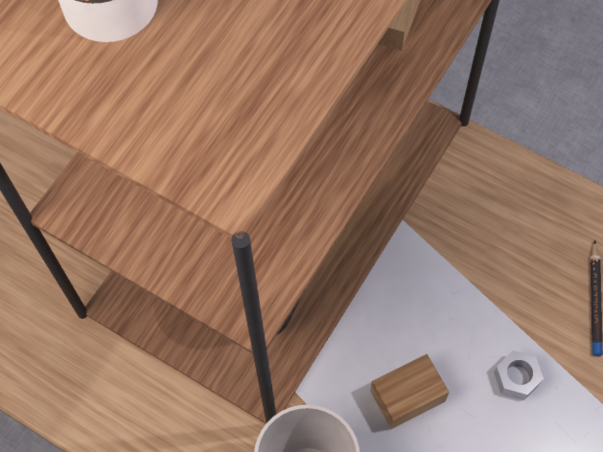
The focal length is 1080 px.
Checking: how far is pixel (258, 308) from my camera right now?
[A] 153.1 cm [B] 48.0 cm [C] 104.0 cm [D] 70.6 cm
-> [D]
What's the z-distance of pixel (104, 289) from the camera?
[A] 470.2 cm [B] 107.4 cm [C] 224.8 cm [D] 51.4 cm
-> [B]
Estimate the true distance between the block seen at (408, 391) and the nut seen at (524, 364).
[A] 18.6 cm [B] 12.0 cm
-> [B]
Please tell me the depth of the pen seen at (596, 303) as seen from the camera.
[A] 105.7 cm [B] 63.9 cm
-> [A]
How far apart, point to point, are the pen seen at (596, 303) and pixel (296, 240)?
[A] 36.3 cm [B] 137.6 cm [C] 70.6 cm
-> [A]
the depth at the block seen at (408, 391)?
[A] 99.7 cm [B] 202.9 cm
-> [A]
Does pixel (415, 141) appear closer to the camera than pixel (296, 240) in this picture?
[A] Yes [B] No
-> [B]
